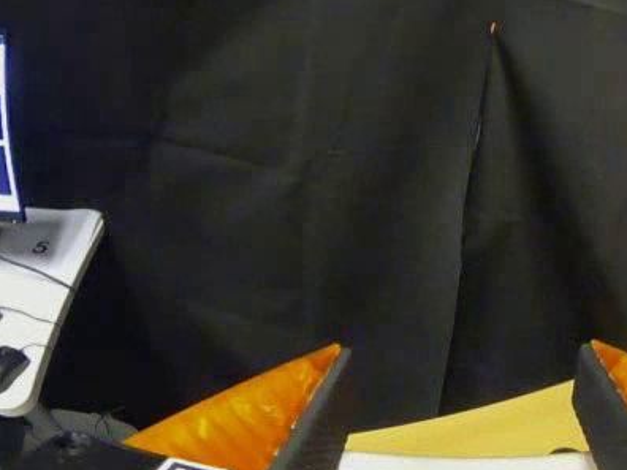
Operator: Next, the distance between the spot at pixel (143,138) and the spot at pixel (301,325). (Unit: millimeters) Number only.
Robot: 418
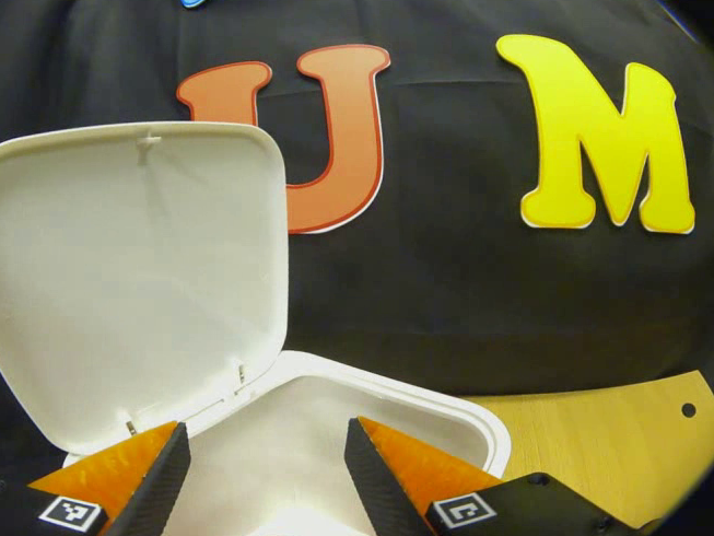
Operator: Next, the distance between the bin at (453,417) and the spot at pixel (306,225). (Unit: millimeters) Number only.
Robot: 329
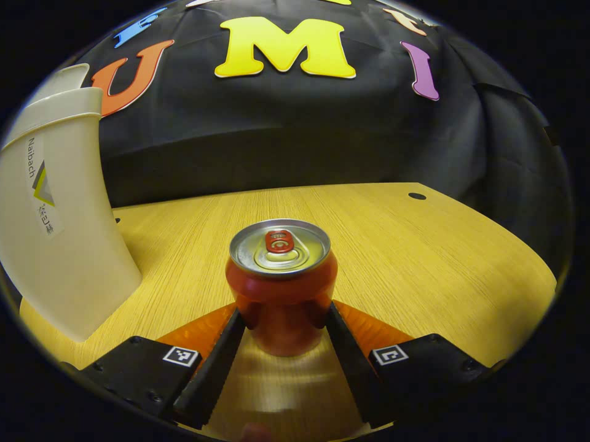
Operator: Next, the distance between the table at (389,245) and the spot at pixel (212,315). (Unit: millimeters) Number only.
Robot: 252
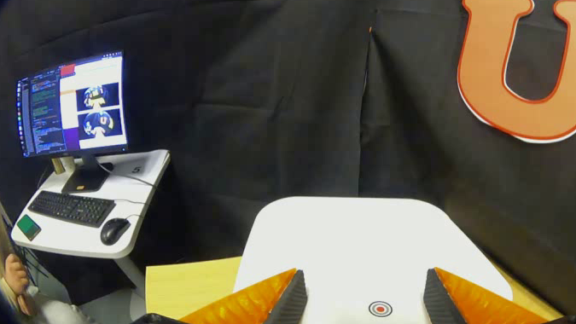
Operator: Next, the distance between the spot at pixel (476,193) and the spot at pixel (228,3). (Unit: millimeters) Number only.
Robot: 767
